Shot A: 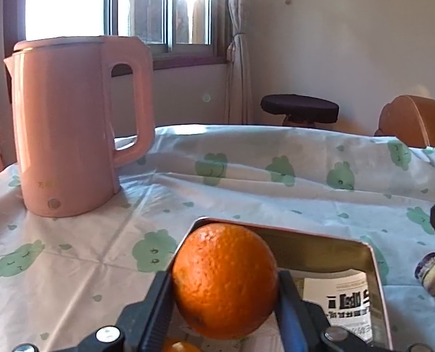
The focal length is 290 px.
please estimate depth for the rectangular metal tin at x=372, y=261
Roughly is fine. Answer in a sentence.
Relative to the camera, the rectangular metal tin at x=372, y=261 sits at a depth of 193 millimeters.
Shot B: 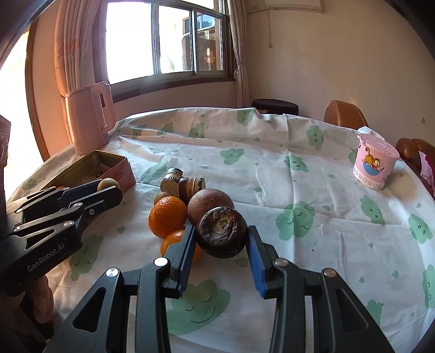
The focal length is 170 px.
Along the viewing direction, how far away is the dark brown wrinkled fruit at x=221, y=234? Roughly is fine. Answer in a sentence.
In this image, the depth of the dark brown wrinkled fruit at x=221, y=234 is roughly 106 millimeters.
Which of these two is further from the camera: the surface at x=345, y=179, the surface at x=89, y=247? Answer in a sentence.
As for the surface at x=345, y=179 and the surface at x=89, y=247, the farther away is the surface at x=345, y=179.
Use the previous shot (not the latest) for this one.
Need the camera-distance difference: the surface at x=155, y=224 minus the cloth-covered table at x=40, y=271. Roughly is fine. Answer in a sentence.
Depth-wise, the surface at x=155, y=224 exceeds the cloth-covered table at x=40, y=271 by 79 millimeters.
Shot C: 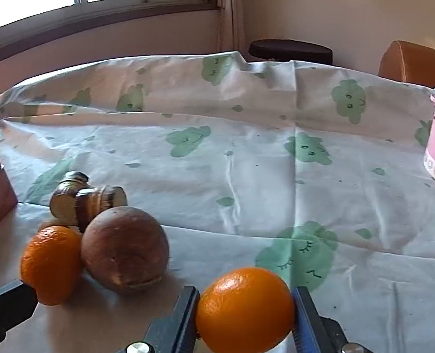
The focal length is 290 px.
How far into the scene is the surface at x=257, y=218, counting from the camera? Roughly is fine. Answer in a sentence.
The range from the camera to the surface at x=257, y=218 is 202 millimeters.
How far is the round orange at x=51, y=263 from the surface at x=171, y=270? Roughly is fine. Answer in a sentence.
The segment joining the round orange at x=51, y=263 and the surface at x=171, y=270 has a length of 72 millimeters.
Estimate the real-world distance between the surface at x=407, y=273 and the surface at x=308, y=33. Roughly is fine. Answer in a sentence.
The estimated distance from the surface at x=308, y=33 to the surface at x=407, y=273 is 2408 millimeters.
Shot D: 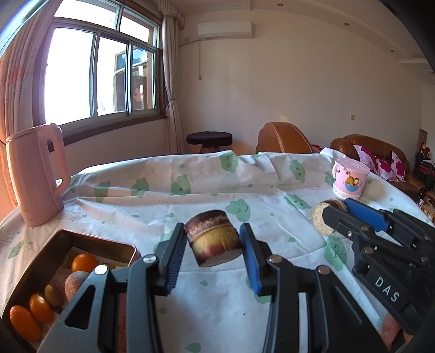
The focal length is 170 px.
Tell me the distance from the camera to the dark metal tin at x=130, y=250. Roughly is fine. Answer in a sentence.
The dark metal tin at x=130, y=250 is at a depth of 158 millimeters.
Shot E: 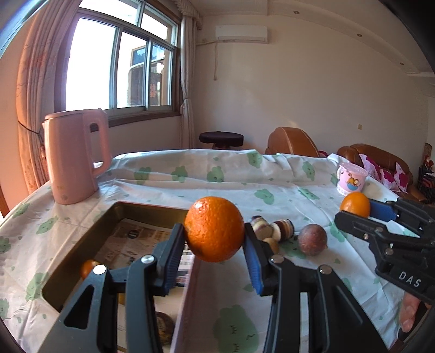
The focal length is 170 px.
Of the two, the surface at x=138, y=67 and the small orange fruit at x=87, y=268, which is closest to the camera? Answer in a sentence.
Between the small orange fruit at x=87, y=268 and the surface at x=138, y=67, the nearer to the camera turns out to be the small orange fruit at x=87, y=268.
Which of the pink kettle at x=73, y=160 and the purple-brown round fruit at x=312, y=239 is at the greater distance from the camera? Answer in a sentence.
Of the two, the pink kettle at x=73, y=160 and the purple-brown round fruit at x=312, y=239, the farther is the pink kettle.
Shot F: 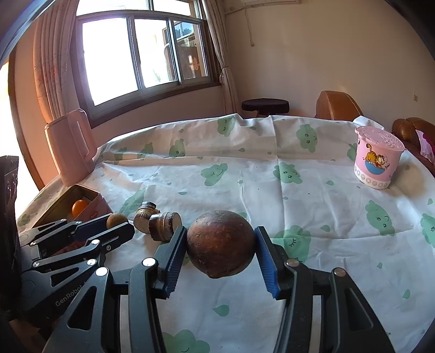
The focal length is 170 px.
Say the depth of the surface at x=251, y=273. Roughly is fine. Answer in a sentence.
The image puts the surface at x=251, y=273 at a depth of 139 millimeters.
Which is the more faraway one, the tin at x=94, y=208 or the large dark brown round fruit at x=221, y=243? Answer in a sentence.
Of the tin at x=94, y=208 and the large dark brown round fruit at x=221, y=243, the more distant from the viewpoint is the tin.
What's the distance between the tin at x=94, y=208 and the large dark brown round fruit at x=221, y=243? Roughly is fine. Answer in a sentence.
The direct distance between the tin at x=94, y=208 and the large dark brown round fruit at x=221, y=243 works out to 212 millimeters.
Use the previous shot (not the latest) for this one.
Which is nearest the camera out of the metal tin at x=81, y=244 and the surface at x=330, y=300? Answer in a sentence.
Of the surface at x=330, y=300 and the metal tin at x=81, y=244, the one nearer the lens is the surface at x=330, y=300.
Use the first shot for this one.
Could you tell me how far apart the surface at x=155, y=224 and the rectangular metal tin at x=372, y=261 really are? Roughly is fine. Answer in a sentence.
A string stretched from the surface at x=155, y=224 to the rectangular metal tin at x=372, y=261 would measure 220 millimeters.
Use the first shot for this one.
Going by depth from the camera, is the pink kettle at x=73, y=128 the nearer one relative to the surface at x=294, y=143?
Yes
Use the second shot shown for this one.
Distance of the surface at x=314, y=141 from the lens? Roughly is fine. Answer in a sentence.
The distance between the lens and the surface at x=314, y=141 is 320 millimeters.
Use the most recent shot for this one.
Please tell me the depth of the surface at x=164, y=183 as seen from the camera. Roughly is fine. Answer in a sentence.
The surface at x=164, y=183 appears at a camera distance of 289 millimeters.
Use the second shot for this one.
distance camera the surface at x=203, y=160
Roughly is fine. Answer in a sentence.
From where the picture was taken, the surface at x=203, y=160 is about 310 millimeters away.
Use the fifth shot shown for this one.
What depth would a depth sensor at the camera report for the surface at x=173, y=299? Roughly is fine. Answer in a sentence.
The surface at x=173, y=299 lies at roughly 146 millimeters from the camera.
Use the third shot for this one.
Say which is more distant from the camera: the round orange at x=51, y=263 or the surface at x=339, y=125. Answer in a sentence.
Between the round orange at x=51, y=263 and the surface at x=339, y=125, the one lying at greater depth is the surface at x=339, y=125.
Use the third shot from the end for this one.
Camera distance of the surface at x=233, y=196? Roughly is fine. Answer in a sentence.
The surface at x=233, y=196 appears at a camera distance of 336 millimeters.
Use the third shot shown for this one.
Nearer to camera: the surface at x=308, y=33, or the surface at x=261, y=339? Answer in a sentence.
For the surface at x=308, y=33 versus the surface at x=261, y=339, closer to the camera is the surface at x=261, y=339.
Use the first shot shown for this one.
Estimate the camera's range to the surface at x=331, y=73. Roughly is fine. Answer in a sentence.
From the lens, the surface at x=331, y=73 is about 2262 millimeters away.
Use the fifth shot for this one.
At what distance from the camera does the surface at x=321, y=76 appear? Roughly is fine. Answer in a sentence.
Seen from the camera, the surface at x=321, y=76 lies at a depth of 1717 millimeters.
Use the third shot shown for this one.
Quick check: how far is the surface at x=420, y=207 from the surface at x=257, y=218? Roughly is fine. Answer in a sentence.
The straight-line distance between the surface at x=420, y=207 and the surface at x=257, y=218 is 148 millimeters.
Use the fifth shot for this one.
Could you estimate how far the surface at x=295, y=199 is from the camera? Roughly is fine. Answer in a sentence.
Looking through the camera, the surface at x=295, y=199 is about 344 millimeters away.
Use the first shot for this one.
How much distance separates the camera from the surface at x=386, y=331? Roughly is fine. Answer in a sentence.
The surface at x=386, y=331 lies at roughly 133 millimeters from the camera.
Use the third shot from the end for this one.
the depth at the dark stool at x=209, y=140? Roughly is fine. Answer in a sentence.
The camera sees the dark stool at x=209, y=140 at a depth of 1942 millimeters.
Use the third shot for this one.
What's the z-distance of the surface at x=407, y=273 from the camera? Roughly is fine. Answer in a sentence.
The image puts the surface at x=407, y=273 at a depth of 154 millimeters.
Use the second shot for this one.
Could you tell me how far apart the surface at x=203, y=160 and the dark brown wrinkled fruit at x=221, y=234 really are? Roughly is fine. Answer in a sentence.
As the crow flies, the surface at x=203, y=160 to the dark brown wrinkled fruit at x=221, y=234 is 222 millimeters.
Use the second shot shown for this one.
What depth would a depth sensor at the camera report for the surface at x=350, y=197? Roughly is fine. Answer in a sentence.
The surface at x=350, y=197 lies at roughly 211 millimeters from the camera.
